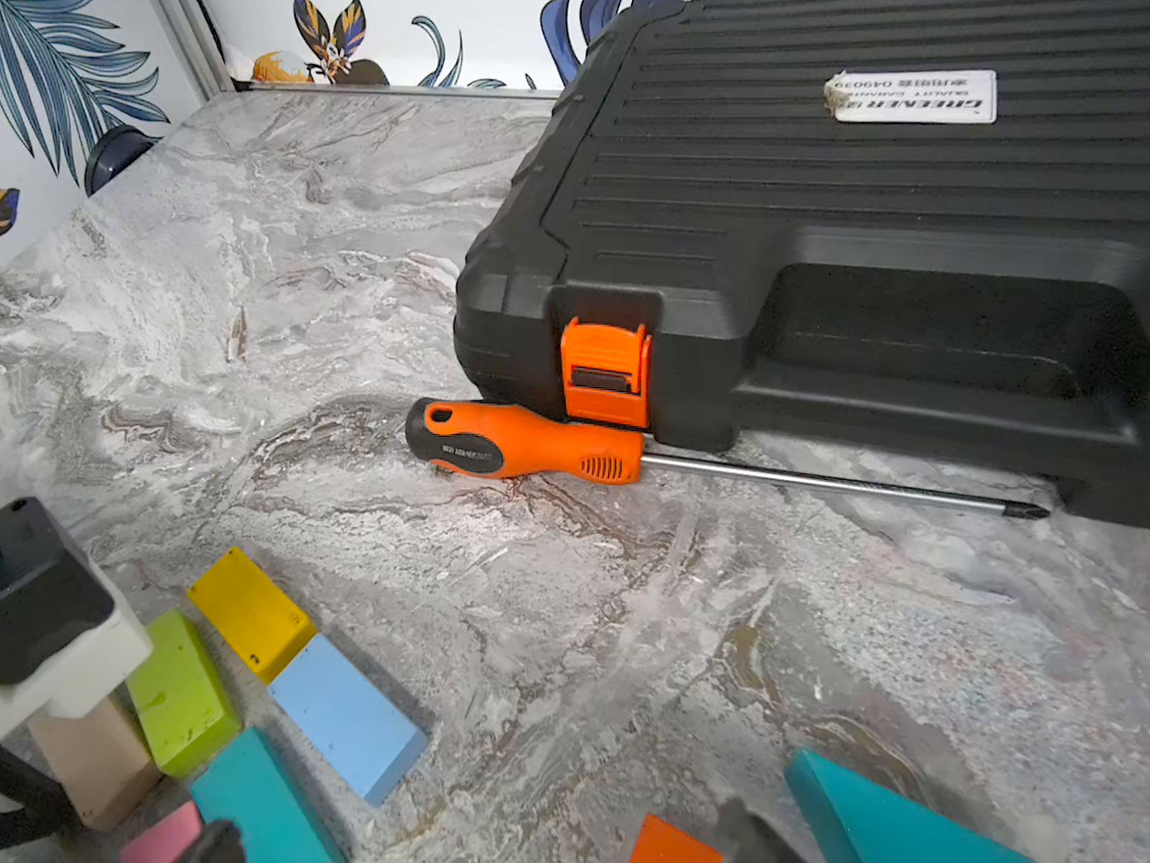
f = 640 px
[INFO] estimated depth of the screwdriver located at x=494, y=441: 28.3cm
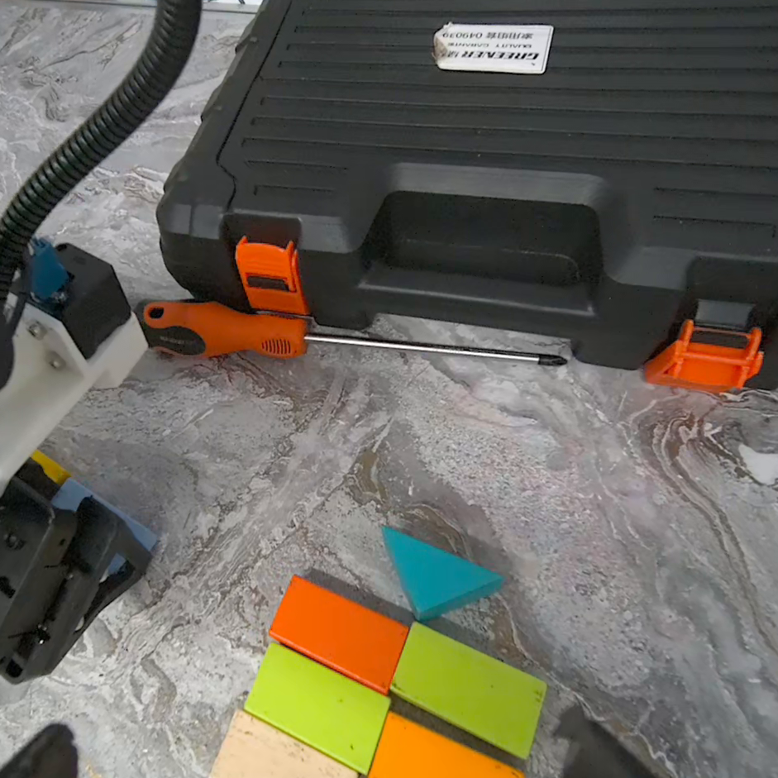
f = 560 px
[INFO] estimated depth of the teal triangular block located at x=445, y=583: 24.6cm
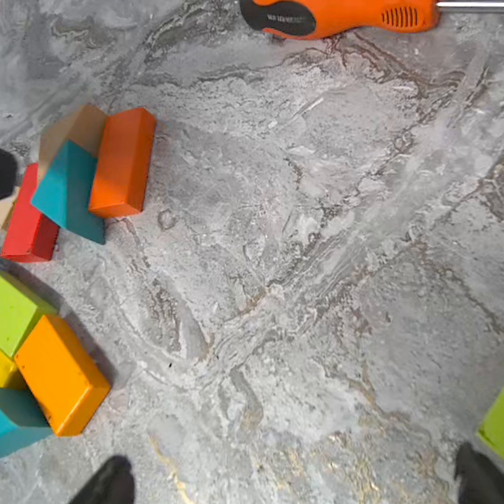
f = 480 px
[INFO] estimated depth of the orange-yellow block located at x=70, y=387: 23.8cm
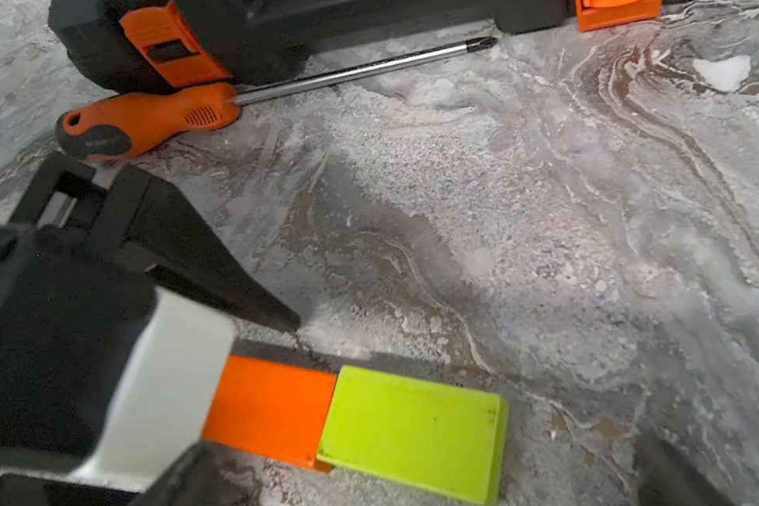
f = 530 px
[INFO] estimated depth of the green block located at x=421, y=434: 17.0cm
